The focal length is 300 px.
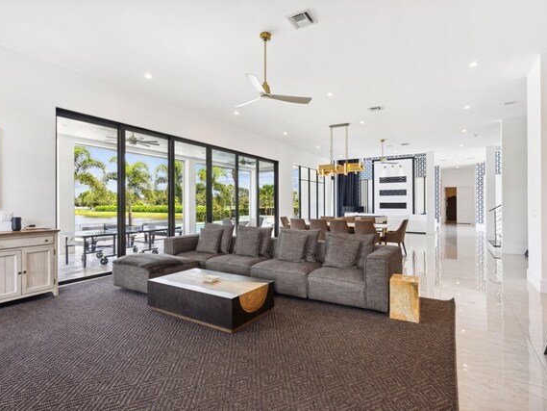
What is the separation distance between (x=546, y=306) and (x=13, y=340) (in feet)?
19.4

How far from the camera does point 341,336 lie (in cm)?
286

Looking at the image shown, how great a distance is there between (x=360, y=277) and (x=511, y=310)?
1905 mm

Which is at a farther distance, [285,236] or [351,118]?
[351,118]

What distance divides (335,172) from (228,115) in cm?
331

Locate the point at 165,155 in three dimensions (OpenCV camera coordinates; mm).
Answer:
(-2294, -1068, 6536)

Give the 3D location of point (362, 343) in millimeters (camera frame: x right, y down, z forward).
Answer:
(812, 1245, 2712)

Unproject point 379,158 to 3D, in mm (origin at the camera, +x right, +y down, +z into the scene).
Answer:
(4936, -2192, 13923)

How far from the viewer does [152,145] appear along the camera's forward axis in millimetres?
6284

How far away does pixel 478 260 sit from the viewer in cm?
663

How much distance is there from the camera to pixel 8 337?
9.68ft

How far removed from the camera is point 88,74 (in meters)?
4.97

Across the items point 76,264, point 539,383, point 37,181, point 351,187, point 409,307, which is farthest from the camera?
point 351,187

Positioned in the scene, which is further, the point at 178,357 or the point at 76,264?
the point at 76,264

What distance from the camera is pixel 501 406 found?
1.92m

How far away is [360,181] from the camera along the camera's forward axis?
14763 millimetres

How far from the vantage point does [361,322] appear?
317 cm

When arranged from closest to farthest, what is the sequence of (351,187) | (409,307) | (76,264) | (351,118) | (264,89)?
(409,307) < (264,89) < (76,264) < (351,118) < (351,187)

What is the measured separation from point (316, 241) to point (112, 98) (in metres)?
4.35

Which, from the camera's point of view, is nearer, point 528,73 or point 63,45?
point 63,45

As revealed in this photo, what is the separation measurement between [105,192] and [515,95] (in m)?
7.96

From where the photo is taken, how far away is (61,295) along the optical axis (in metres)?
4.29

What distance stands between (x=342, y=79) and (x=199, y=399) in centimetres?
484
